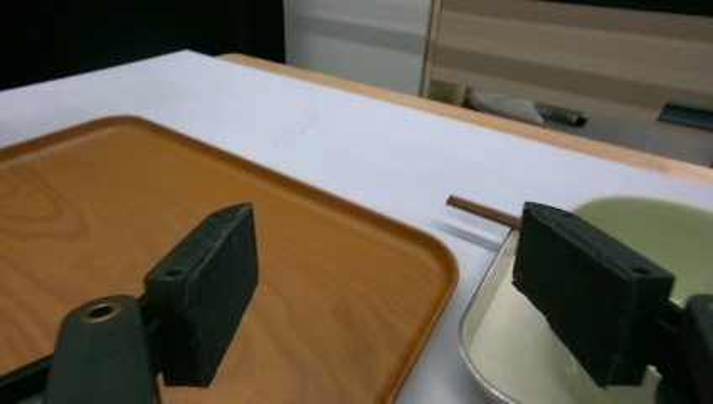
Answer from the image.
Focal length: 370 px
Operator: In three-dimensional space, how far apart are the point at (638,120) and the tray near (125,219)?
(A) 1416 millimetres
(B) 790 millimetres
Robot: (A)
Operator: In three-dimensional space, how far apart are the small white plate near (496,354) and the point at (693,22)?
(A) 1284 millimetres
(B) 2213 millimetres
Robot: (A)
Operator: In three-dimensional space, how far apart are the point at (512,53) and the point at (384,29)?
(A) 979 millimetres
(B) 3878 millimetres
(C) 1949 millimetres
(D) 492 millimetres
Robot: (D)
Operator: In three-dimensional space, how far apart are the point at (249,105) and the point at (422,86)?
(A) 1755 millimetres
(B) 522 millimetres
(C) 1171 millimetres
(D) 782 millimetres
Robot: (C)
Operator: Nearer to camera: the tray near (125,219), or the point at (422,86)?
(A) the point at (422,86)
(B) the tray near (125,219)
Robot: (B)
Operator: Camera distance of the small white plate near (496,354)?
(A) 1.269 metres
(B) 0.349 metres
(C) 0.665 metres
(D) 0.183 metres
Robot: (D)
